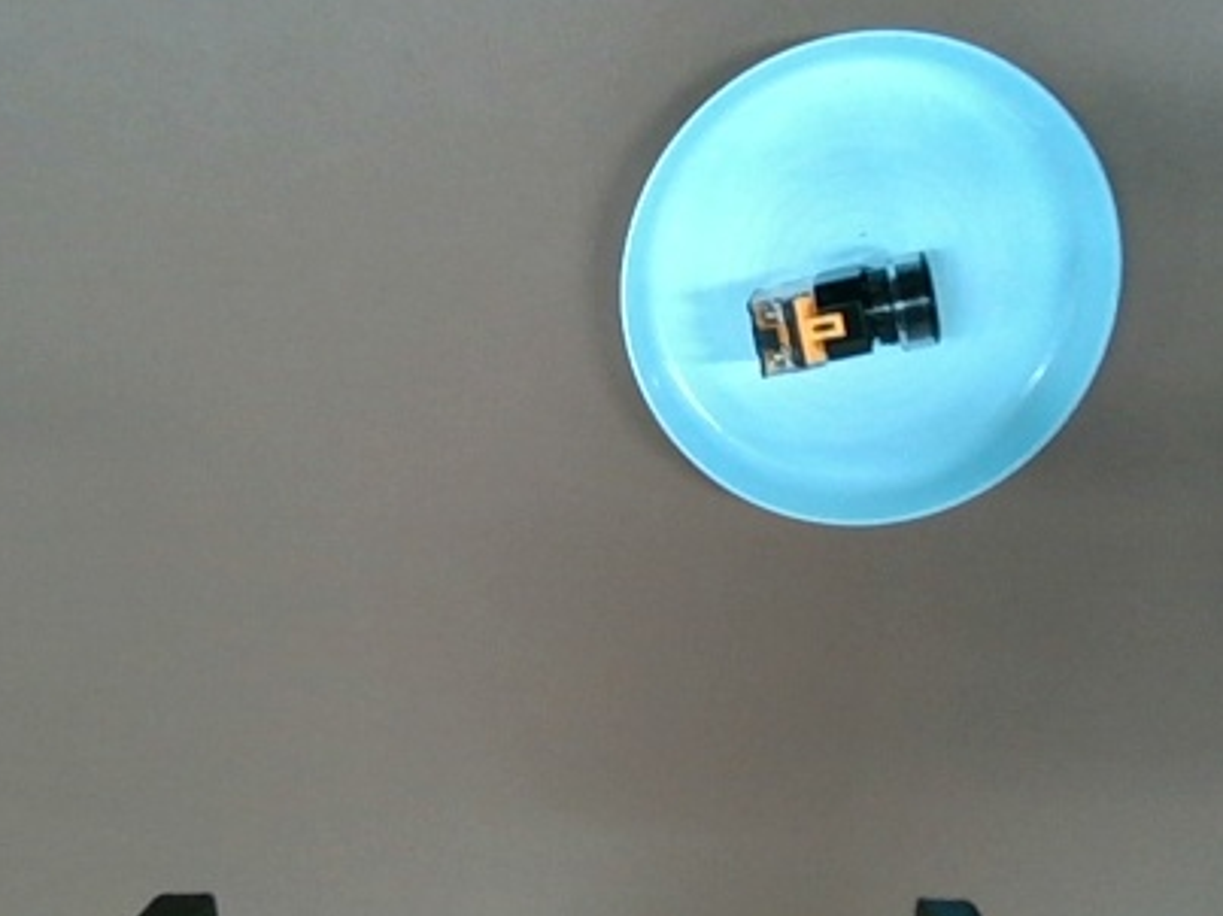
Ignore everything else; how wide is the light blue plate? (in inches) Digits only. 7.3
